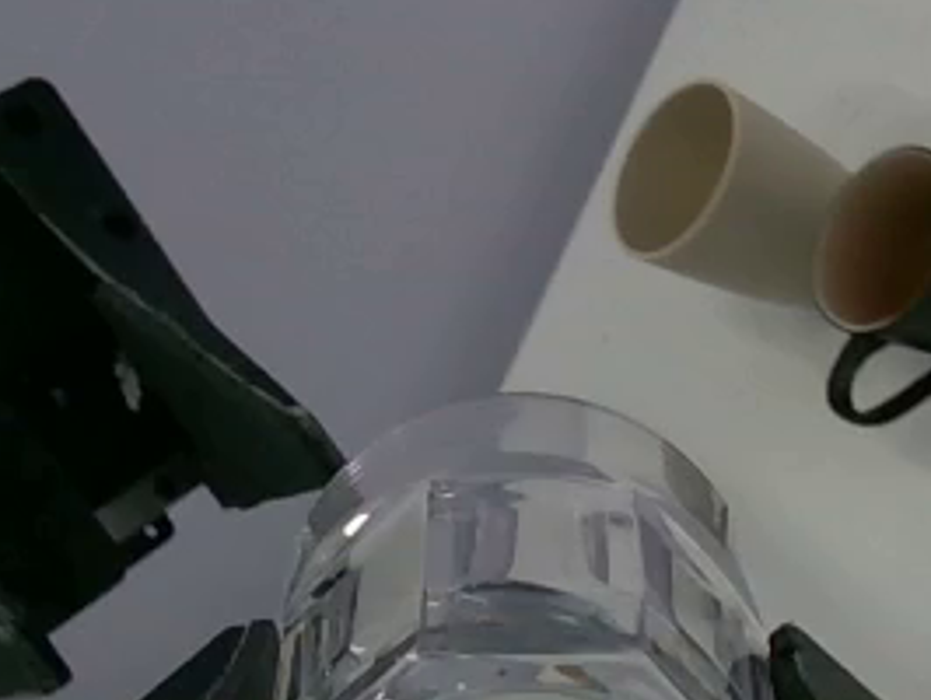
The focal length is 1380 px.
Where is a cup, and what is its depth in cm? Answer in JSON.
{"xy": [726, 190], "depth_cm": 52.5}
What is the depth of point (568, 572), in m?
0.131
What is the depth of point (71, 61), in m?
0.713
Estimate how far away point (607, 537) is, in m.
0.138
